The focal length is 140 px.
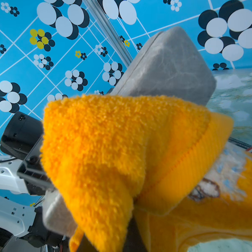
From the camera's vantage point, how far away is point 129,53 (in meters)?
0.766

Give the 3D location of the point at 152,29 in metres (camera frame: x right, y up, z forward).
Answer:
(0.100, 0.364, 0.581)

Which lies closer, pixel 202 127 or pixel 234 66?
pixel 202 127

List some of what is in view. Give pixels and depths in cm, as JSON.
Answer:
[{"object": "fluffy cloth", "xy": [103, 152], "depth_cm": 5.5}, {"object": "case", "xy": [167, 69], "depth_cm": 10.3}]

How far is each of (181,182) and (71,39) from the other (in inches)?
29.70

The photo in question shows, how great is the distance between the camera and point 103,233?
55mm

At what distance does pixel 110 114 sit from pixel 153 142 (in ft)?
0.072

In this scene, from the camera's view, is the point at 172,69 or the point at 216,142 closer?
the point at 216,142

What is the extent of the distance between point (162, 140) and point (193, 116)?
0.056 ft

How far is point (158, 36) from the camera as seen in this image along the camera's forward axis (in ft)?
0.347

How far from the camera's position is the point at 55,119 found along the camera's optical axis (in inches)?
2.25

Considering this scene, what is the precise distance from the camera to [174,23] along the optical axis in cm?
51.6

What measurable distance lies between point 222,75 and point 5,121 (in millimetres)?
866

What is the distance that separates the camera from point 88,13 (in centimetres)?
64.7

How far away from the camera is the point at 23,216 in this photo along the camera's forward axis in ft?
1.115

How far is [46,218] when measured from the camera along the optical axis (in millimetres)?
90

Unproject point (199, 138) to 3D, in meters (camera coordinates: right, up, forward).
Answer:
(0.032, -0.005, 0.069)

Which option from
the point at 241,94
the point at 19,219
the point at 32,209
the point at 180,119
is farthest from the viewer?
the point at 241,94
